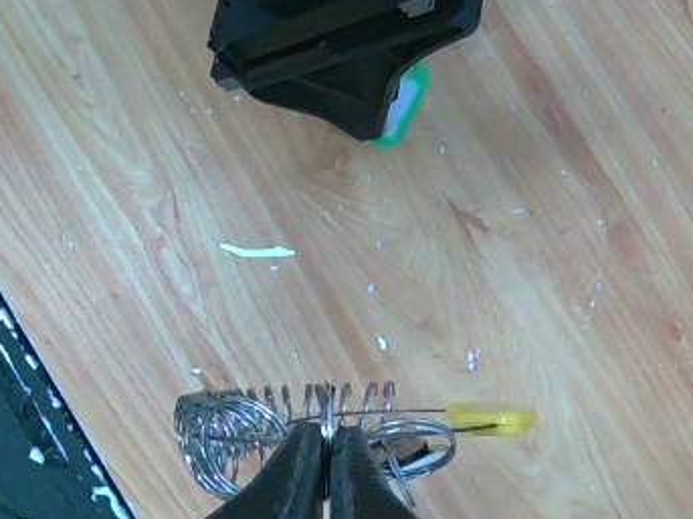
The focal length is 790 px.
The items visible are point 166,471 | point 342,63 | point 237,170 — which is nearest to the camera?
point 342,63

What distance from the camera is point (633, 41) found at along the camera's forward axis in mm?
394

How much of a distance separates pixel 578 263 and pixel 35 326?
25.5 centimetres

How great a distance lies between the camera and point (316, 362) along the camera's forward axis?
36.2 cm

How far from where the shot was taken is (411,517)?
0.313 ft

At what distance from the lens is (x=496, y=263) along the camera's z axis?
37.3cm

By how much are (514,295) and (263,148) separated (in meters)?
0.137

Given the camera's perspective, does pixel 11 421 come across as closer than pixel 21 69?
Yes

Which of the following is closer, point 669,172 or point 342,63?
point 342,63

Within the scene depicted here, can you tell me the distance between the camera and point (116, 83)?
0.380 metres

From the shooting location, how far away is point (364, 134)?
0.357 meters

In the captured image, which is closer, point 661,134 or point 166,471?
point 166,471

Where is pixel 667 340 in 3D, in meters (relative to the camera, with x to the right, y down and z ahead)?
(0.154, 0.039, 0.370)

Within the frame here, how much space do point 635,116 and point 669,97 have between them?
0.020 meters

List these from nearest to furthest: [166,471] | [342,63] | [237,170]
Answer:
[342,63], [166,471], [237,170]

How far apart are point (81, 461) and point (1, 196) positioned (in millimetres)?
127

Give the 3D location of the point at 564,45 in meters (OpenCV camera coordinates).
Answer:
(0.106, -0.103, 0.392)

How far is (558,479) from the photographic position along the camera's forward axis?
0.357m

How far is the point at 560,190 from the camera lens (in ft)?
1.247

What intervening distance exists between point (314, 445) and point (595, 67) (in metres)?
0.314

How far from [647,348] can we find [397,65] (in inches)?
7.21

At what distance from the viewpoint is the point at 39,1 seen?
385 mm

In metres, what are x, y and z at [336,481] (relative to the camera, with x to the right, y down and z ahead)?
(-0.001, 0.033, 0.114)
